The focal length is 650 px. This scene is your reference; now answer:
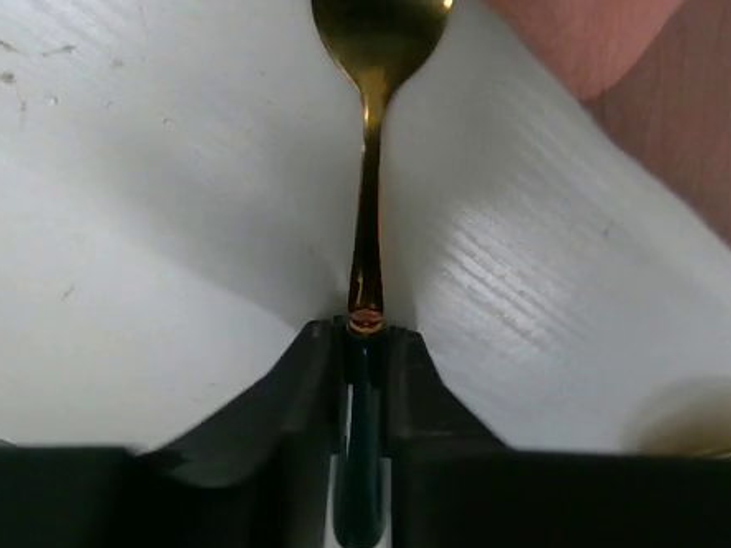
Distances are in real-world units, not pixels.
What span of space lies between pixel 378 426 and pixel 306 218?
0.175ft

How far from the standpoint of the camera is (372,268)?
0.451ft

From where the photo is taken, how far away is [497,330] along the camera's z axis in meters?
0.149

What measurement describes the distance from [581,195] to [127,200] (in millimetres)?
91

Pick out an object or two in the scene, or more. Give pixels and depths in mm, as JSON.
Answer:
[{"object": "gold fork", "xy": [373, 17], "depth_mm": 105}]

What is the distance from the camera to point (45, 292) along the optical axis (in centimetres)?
14.5

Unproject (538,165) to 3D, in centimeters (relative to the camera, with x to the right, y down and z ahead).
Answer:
(3.4, -2.1, 12.4)

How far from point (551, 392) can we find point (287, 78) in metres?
0.099

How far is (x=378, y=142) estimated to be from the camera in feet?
0.400

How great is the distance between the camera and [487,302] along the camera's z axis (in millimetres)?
145

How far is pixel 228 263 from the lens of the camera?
0.459 ft

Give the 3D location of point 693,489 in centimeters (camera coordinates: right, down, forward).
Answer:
(1.7, 1.1, 3.3)

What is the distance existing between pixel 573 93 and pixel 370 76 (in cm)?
3.6

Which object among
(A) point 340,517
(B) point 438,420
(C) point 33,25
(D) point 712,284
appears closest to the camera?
(B) point 438,420

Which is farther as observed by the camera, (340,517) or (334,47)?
(340,517)

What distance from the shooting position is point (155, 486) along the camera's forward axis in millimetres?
43

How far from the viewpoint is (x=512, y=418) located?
0.546 ft
